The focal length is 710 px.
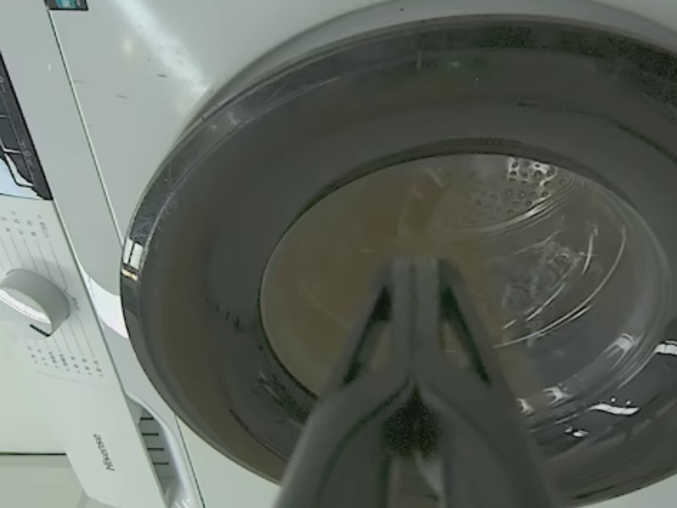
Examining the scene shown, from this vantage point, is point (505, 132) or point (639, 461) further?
point (639, 461)

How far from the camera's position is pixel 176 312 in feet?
1.629

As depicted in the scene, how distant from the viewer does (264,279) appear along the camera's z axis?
0.509 m

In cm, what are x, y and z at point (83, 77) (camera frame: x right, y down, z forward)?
(-15.5, -10.8, 44.5)

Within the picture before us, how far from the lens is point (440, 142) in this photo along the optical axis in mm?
412

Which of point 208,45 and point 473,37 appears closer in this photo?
point 473,37

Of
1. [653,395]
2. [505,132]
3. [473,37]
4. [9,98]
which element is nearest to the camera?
[473,37]

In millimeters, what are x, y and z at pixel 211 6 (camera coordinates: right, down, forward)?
(-72, -141, 406)

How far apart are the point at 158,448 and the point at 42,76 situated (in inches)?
14.63

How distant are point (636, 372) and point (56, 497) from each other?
1352 mm

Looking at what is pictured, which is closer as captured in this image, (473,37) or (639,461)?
(473,37)

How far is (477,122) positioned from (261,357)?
10.47 inches

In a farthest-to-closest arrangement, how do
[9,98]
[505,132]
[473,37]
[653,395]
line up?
[653,395], [9,98], [505,132], [473,37]

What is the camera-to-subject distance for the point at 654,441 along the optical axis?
0.567 m

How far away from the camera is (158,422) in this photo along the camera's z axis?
0.653 m

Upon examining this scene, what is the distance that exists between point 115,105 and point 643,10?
322 mm

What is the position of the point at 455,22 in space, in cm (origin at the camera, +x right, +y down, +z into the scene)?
(5.8, -11.6, 34.8)

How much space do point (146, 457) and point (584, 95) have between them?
0.529 metres

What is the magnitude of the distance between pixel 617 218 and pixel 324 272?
0.719 feet

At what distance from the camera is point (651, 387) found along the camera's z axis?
21.65 inches

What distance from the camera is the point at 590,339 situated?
0.582 metres

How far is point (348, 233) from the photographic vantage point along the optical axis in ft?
1.707

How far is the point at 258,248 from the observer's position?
1.567ft
